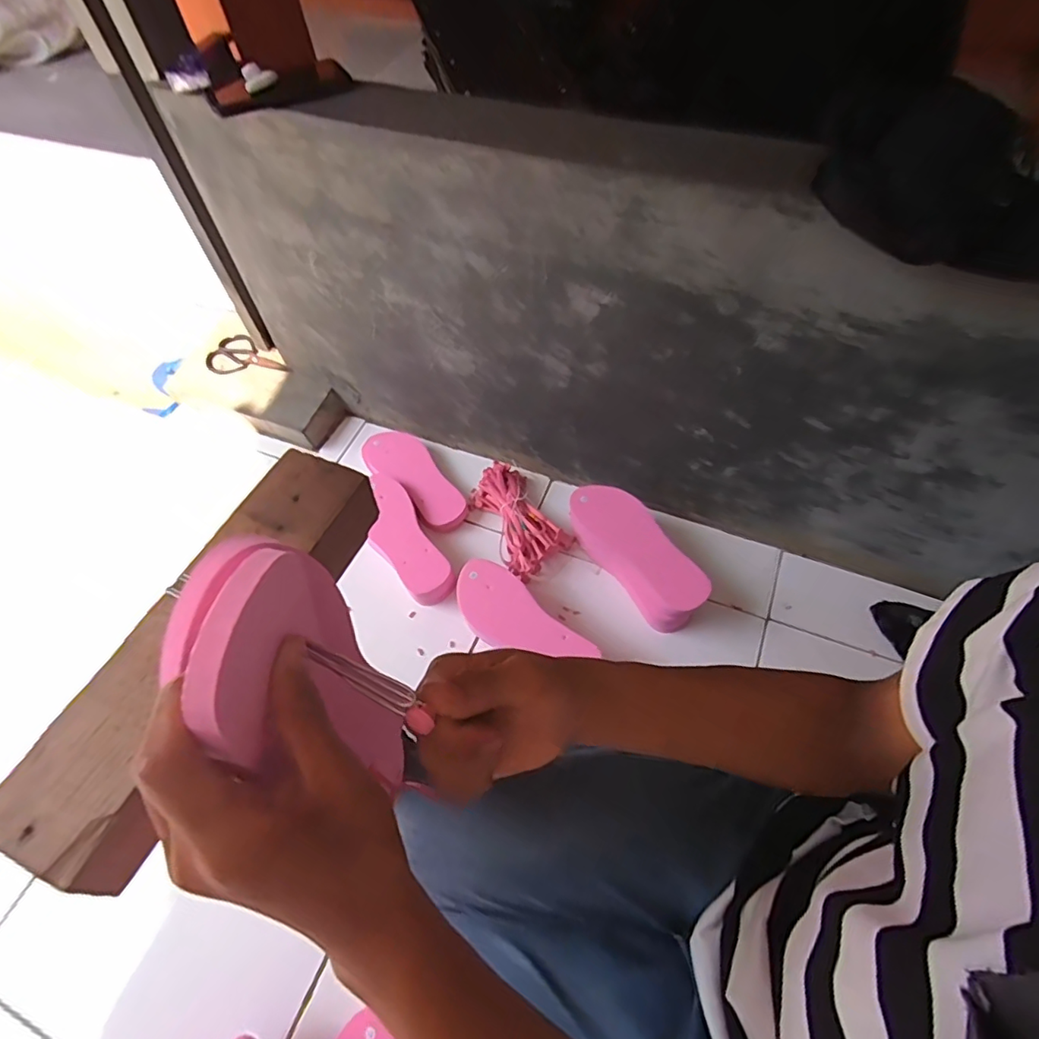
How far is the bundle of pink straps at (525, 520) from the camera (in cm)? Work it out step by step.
Opposite edges: (483, 471), (551, 556)
Actual size ≈ 18.4 cm
Size in pixels = √((551 − 483)² + (556 − 471)²) = 109 px
Focal length ≈ 560 px
Distance from the camera = focal length × actual size ÷ size in pixels = 560 × 18.4 ÷ 109 = 94.5 cm
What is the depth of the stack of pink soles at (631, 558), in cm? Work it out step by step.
Opposite edges: (576, 487), (690, 616)
Actual size ≈ 26.4 cm
Size in pixels = √((690 − 576)² + (616 − 487)²) = 172 px
Distance from the camera = focal length × actual size ÷ size in pixels = 560 × 26.4 ÷ 172 = 86.0 cm
